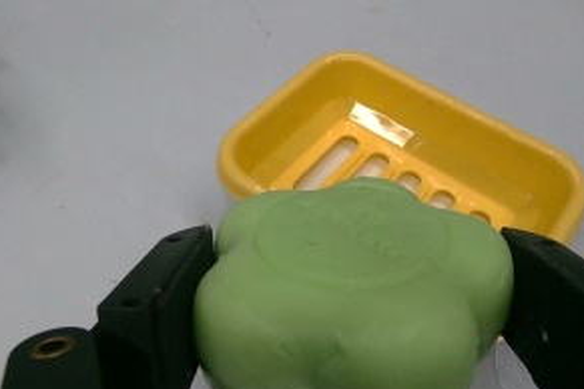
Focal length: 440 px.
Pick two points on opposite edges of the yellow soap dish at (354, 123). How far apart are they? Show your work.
Actual span ≈ 13.0 cm
Edges: (246, 118), (574, 163)
Span in the image = √((574 − 246)² + (163 − 118)²) = 331 px
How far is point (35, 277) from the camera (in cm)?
18.4
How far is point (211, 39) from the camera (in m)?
0.262
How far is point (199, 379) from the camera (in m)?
0.162
